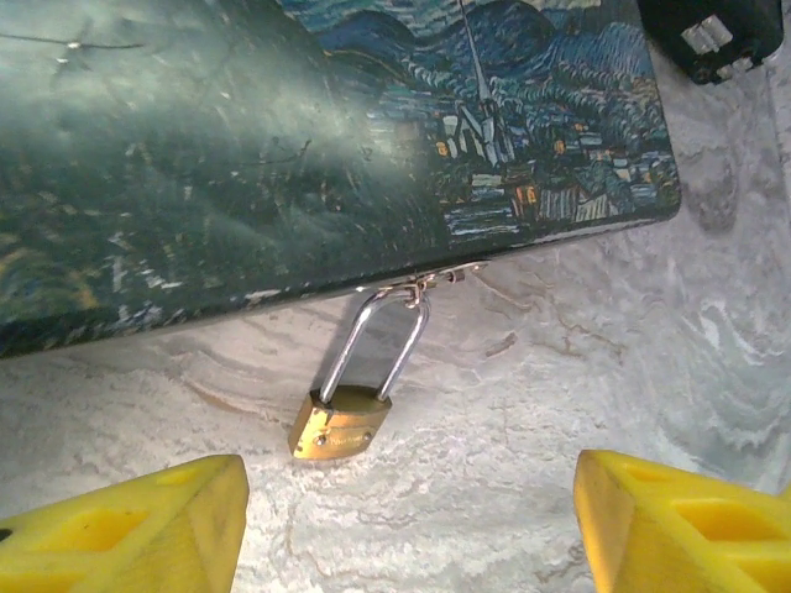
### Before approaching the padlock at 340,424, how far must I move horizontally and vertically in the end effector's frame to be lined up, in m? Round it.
Go 0.02 m to the left and 0.04 m down.

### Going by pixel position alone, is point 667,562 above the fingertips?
No.

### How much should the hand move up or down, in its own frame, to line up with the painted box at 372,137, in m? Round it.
Go 0.06 m up.

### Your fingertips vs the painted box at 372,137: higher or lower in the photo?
In the photo, the fingertips appear lower than the painted box at 372,137.

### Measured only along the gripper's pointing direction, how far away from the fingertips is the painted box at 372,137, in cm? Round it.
It's 4 cm.

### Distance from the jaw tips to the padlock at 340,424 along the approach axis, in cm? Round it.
Approximately 6 cm.

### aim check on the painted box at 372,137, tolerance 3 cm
No

